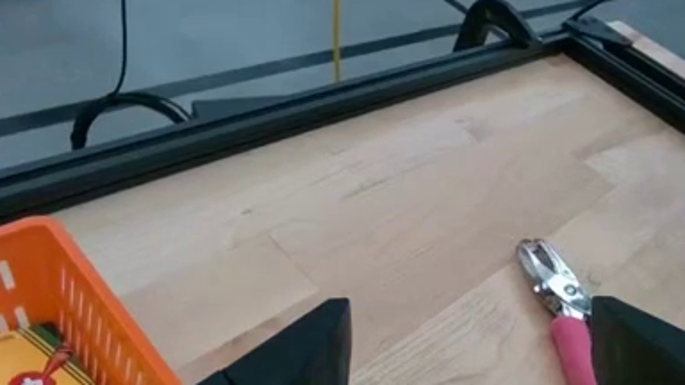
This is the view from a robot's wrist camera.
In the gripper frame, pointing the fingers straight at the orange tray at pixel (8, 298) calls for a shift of 17cm to the left and 5cm down.
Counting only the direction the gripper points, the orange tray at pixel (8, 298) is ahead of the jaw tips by 10cm.
